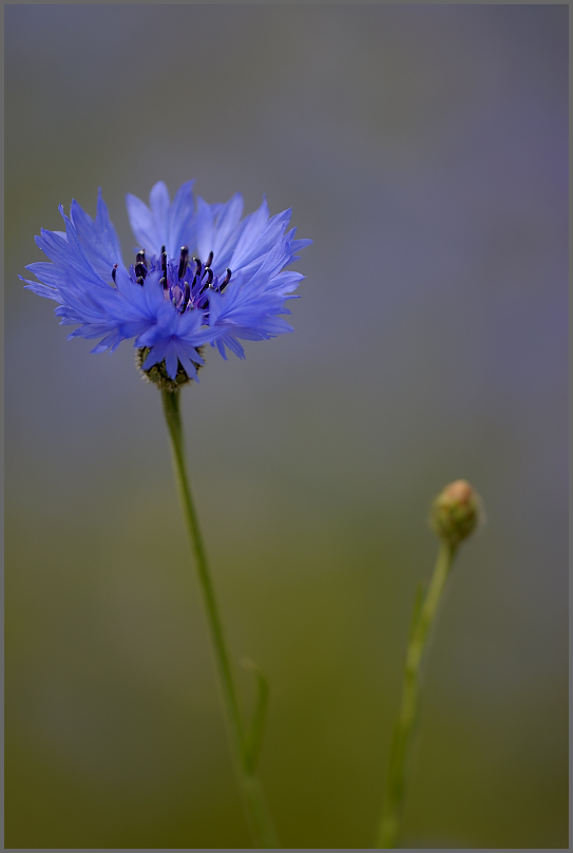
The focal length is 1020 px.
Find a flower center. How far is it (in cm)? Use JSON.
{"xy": [180, 278], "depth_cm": 14.7}
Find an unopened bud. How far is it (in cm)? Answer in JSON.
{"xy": [456, 512], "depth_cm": 15.5}
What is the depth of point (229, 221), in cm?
15.5
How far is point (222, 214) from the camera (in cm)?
15.6
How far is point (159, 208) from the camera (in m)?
0.154
